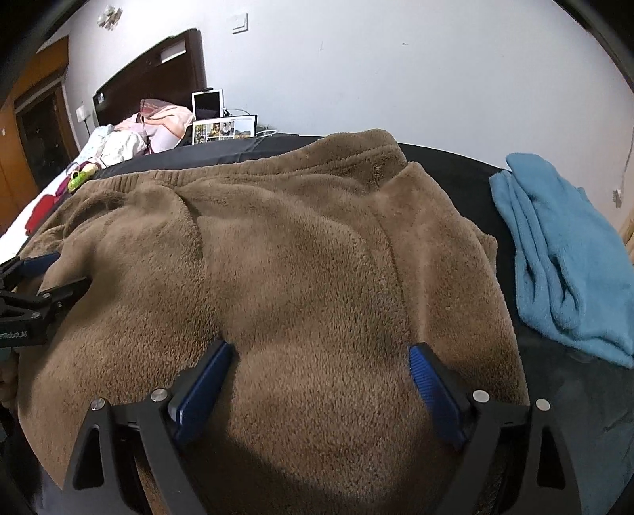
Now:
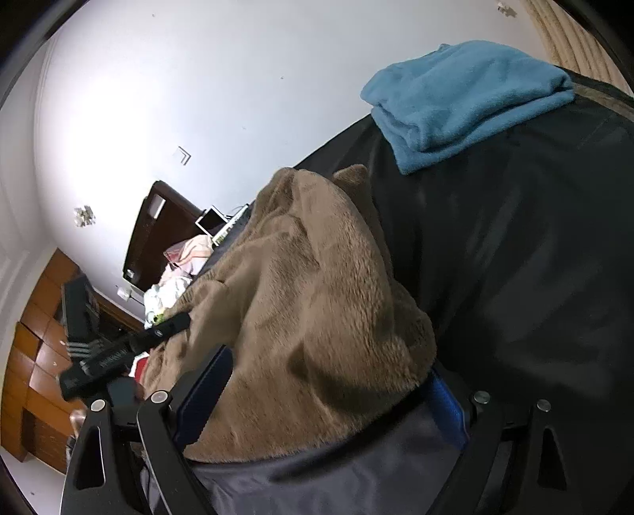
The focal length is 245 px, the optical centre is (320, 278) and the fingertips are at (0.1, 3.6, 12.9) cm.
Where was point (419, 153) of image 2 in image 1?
[553, 323]
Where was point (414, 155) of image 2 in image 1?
[548, 318]
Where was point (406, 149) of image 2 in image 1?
[547, 302]
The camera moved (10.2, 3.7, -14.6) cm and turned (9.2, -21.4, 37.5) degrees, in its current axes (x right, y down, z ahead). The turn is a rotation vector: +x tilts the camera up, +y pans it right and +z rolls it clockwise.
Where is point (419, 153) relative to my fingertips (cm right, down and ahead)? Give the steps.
Match in image 1: (553, 323)
Lens distortion: too large to triangulate
Depth by eye ≈ 19.9 cm
Right of the camera ≈ 9.5 cm
Down from the camera ≈ -12.0 cm
From the fingertips = (right, down, depth) - fingertips = (9.5, -12.0, 19.9) - (0.1, 3.6, 12.9) = (9.4, -15.6, 7.0) cm
Between the fingers? no
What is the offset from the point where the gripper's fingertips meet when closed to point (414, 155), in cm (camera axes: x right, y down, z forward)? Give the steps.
Match in image 1: (548, 318)
Lens distortion: too large to triangulate
Depth by eye ≈ 20.3 cm
Right of the camera ≈ 9.1 cm
Down from the camera ≈ -12.0 cm
From the fingertips = (right, down, depth) - fingertips = (9.1, -12.0, 20.3) - (0.1, 3.6, 12.9) = (9.0, -15.6, 7.4) cm
Between the fingers? no
